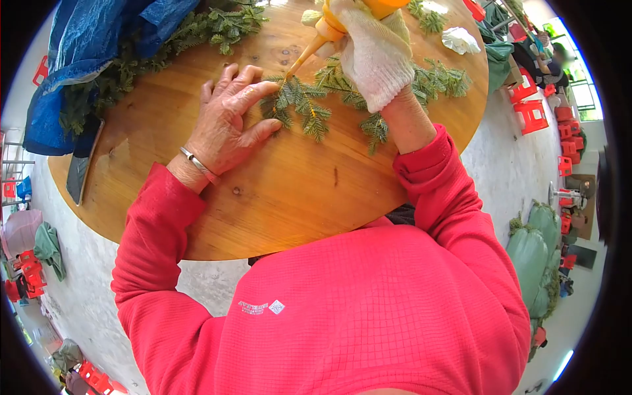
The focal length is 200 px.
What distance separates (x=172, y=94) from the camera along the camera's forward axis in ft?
0.705

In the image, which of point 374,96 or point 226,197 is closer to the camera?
point 374,96

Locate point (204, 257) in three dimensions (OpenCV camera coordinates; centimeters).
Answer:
(-12.9, 7.9, 23.4)

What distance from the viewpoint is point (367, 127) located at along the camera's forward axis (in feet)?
0.755

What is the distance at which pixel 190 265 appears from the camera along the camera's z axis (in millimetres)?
943

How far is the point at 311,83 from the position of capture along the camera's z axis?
0.756 feet

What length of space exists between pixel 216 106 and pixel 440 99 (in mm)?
331

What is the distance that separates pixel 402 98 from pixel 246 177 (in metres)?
0.192

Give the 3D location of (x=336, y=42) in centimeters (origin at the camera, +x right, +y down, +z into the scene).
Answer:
(3.6, -16.1, 16.4)

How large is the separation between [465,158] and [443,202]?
50.02 inches

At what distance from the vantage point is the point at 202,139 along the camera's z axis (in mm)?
179

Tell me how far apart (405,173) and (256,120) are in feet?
0.636

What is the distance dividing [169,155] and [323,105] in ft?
0.695

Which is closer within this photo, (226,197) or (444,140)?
(444,140)

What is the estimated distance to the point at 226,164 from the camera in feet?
0.630

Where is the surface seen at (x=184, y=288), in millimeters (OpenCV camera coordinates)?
(-680, 531, 938)

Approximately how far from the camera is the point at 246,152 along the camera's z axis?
0.674 feet

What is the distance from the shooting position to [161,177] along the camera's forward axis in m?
0.173

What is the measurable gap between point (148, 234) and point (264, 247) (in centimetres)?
14.2

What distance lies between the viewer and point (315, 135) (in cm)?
23.1
